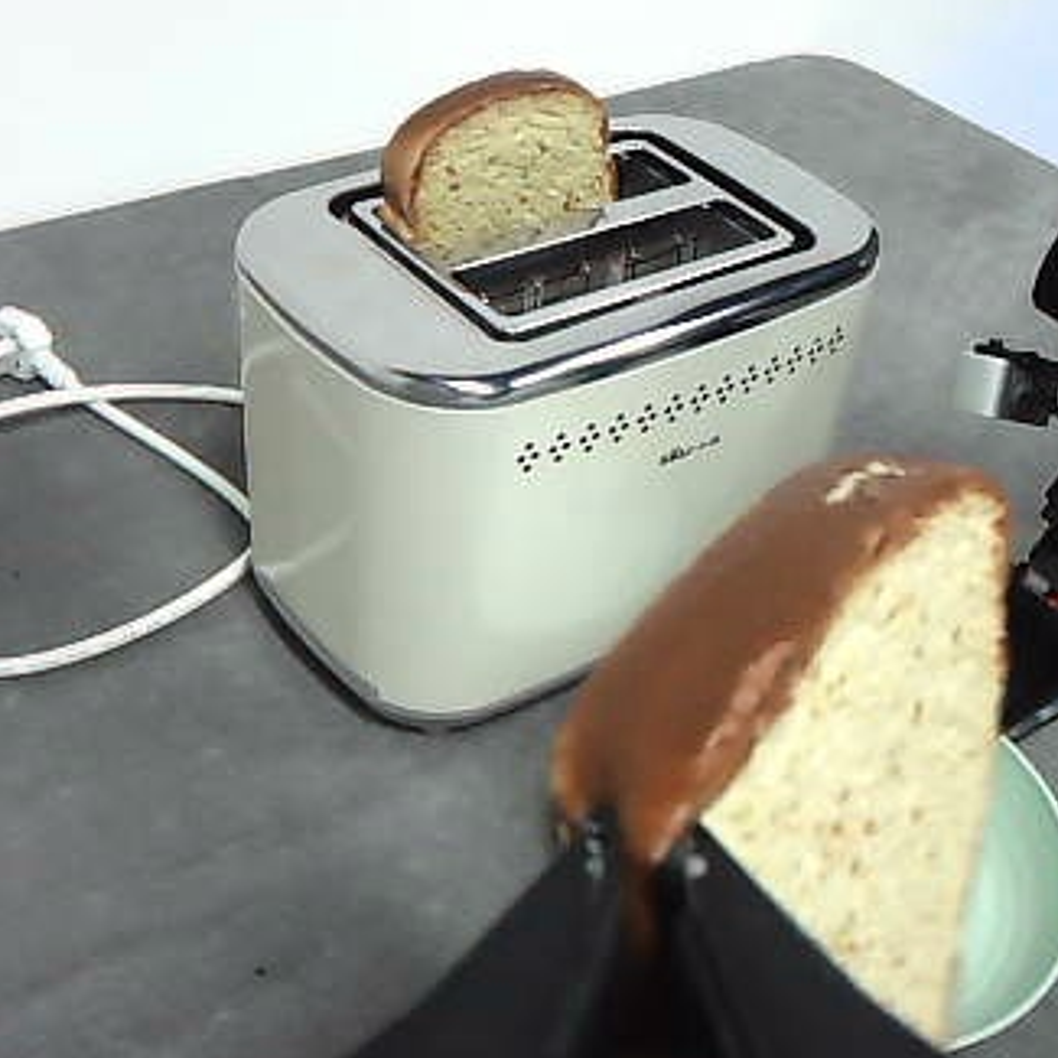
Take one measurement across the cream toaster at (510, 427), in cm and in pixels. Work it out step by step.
True size: about 25.3 cm
Edges: (248, 485), (852, 353)
Size in pixels = sqrt((852 - 248)^2 + (485 - 353)^2) = 618 px
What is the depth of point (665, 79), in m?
1.17
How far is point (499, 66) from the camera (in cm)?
105.8
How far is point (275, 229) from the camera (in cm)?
55.0
